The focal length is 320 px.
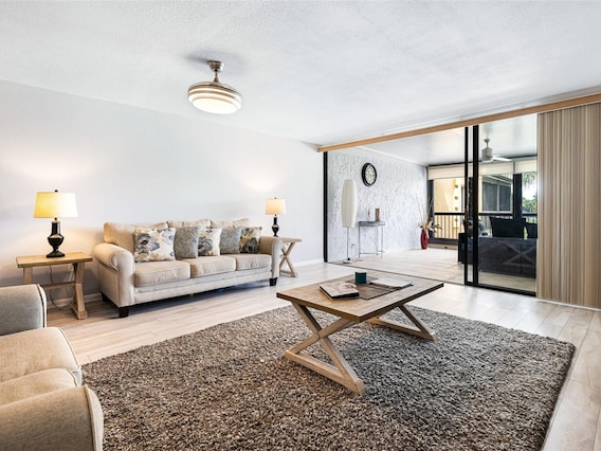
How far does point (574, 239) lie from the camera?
3195 mm

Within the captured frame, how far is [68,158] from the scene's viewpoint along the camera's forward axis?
3.54 m

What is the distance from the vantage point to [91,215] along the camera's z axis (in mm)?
3707

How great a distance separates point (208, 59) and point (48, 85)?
1826mm

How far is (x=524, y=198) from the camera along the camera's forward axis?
380 centimetres

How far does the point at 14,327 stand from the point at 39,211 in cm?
179

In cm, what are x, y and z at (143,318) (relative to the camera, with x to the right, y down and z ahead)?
(-145, 86, 309)

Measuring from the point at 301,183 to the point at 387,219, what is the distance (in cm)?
267

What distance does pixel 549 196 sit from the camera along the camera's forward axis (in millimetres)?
3352

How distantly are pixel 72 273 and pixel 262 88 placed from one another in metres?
2.82

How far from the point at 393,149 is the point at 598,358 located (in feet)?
17.1

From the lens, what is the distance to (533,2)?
6.12 ft

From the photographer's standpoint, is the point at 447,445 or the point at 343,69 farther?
the point at 343,69

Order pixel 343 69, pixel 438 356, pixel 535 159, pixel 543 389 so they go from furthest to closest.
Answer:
pixel 535 159 > pixel 343 69 > pixel 438 356 > pixel 543 389

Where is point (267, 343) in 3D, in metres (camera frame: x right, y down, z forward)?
(-0.24, 0.87, 2.41)

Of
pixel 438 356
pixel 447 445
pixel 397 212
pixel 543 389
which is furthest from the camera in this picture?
pixel 397 212

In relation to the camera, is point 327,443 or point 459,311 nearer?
point 327,443

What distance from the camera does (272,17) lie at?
6.87 ft

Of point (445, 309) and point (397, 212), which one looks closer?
point (445, 309)

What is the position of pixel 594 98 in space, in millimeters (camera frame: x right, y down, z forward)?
(2847, -1226, 3013)

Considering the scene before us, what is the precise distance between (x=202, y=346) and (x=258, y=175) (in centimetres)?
322

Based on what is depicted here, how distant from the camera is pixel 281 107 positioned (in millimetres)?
3866

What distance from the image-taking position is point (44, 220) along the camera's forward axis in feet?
11.3
